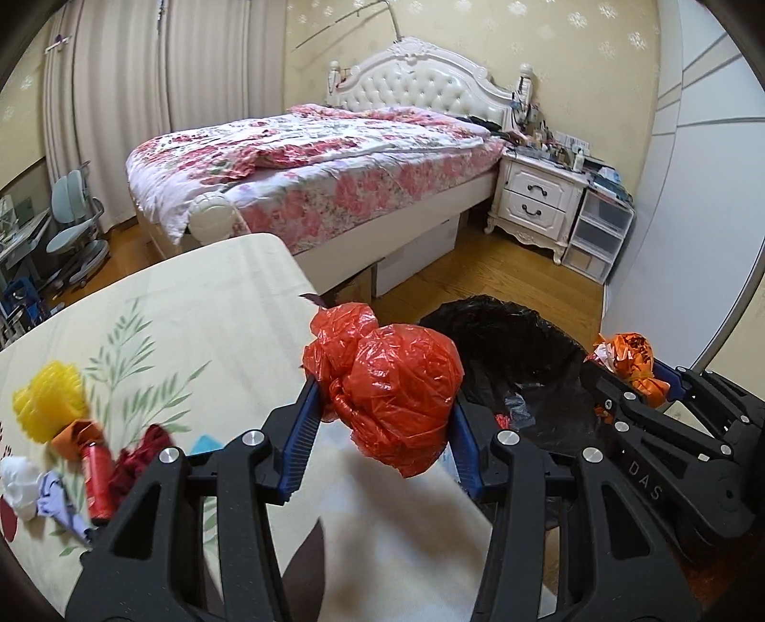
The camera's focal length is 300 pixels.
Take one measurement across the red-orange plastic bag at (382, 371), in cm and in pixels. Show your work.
Real size ~ 4.7 cm
Edge pixels: (355, 443), (401, 324)
Size in pixels = sqrt((401 - 355)**2 + (443 - 324)**2) = 128 px
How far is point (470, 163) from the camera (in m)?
1.212
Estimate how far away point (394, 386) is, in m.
0.093
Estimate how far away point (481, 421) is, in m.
0.086
